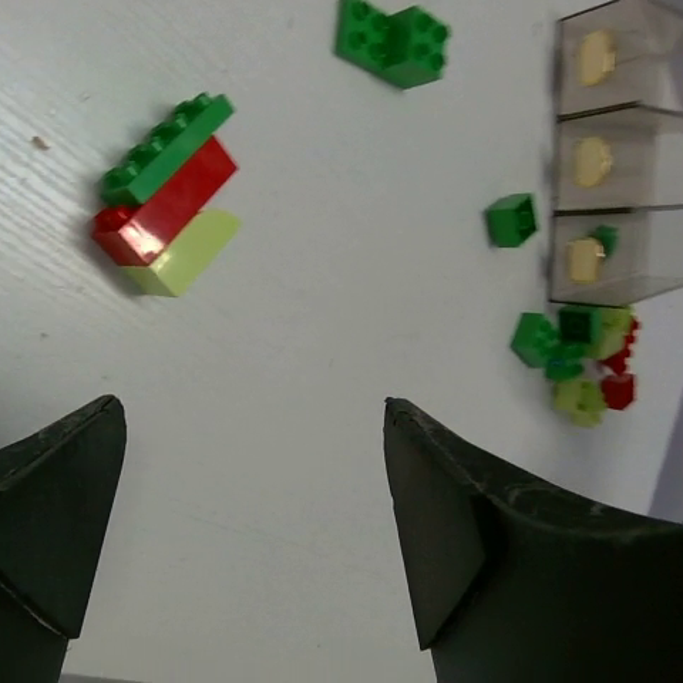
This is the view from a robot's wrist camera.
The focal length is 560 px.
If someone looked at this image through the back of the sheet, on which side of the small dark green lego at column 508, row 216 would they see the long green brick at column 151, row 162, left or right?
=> Right.
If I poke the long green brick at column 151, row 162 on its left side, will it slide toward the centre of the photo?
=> Yes.
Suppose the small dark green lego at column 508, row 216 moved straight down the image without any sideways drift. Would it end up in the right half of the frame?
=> Yes.
